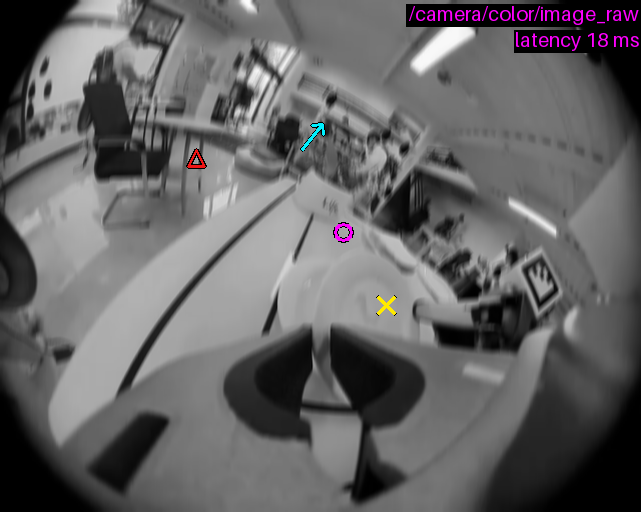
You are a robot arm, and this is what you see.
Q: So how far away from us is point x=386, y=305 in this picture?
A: About 15.3 cm.
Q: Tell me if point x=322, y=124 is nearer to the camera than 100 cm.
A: No.
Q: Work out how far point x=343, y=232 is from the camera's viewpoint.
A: About 33.1 cm.
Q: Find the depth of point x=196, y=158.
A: About 174.7 cm.
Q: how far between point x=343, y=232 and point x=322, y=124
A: About 300.7 cm.
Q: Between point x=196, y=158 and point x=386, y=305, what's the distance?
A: About 294.9 cm.
